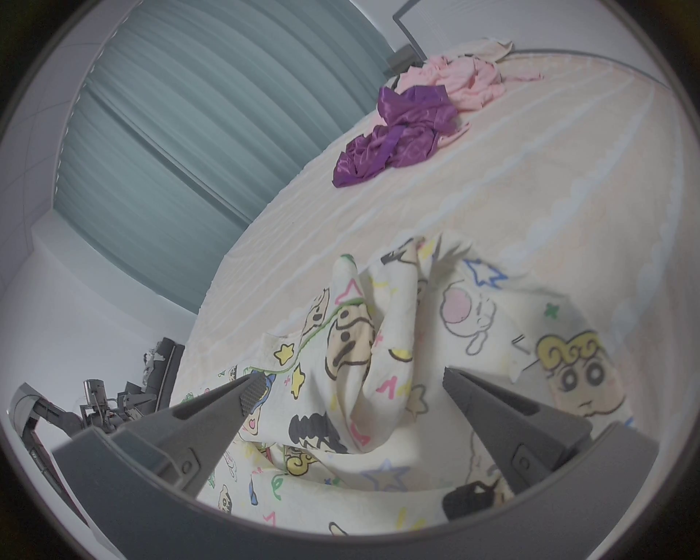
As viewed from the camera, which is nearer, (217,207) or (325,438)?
(325,438)

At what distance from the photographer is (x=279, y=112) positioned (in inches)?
38.74

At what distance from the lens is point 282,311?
0.794 ft

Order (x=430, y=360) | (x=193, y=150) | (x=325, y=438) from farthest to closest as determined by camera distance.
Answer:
(x=193, y=150)
(x=430, y=360)
(x=325, y=438)

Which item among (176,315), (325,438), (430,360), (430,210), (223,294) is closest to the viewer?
(325,438)

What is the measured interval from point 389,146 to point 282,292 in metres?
0.273

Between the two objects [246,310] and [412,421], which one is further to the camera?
[246,310]

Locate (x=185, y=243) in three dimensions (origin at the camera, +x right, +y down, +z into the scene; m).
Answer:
(-1.556, -0.345, 1.426)

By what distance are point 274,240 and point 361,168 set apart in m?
0.299

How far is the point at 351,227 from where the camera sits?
24.2 centimetres

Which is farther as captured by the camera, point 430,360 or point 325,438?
point 430,360

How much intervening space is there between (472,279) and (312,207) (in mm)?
386

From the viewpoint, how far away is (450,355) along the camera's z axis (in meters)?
0.094

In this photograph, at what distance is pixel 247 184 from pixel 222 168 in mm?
241

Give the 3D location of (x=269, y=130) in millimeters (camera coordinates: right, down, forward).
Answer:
(-556, -1048, 1052)

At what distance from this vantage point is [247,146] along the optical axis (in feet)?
3.562

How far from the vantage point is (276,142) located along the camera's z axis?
1.116 m

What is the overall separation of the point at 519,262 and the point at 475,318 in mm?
48

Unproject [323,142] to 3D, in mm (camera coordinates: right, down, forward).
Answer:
(-183, -1002, 1184)

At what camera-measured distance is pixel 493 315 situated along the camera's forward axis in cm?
8.9

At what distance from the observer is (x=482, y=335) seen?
8.8 centimetres

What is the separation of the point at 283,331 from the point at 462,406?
197mm

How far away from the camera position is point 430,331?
0.109 m
